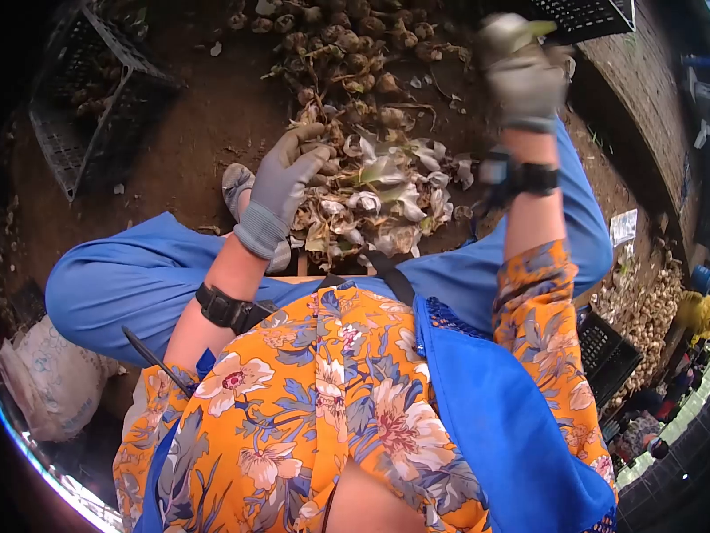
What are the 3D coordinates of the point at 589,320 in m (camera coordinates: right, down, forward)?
(0.959, 0.241, 0.806)

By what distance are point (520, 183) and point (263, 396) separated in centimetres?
31.8

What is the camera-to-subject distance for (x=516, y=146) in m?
0.25

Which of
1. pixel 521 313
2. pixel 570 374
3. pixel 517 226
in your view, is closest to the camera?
pixel 570 374

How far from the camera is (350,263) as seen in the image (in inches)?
24.68

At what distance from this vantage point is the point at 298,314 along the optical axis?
0.872ft

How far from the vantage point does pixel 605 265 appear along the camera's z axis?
307 mm

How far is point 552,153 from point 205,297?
0.43 meters

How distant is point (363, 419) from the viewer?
0.16 meters

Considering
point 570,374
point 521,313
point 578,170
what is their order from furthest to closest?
1. point 578,170
2. point 521,313
3. point 570,374

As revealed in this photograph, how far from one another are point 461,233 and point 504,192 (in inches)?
15.78

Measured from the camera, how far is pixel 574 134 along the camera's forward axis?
1.803 feet

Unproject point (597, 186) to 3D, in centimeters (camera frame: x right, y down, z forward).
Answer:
(82.4, -27.4, 62.8)

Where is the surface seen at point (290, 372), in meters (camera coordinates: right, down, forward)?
(-0.046, 0.074, 0.178)

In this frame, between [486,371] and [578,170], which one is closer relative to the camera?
[486,371]

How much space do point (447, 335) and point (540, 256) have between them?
0.509ft

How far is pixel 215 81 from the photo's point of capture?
450mm

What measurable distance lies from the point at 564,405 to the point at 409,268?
0.30m

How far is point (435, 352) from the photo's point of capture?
185 millimetres

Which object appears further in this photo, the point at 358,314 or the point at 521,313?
the point at 521,313

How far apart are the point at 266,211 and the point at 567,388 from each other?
325 mm

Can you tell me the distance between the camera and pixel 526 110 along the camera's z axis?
0.23m

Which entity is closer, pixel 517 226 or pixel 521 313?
pixel 521 313
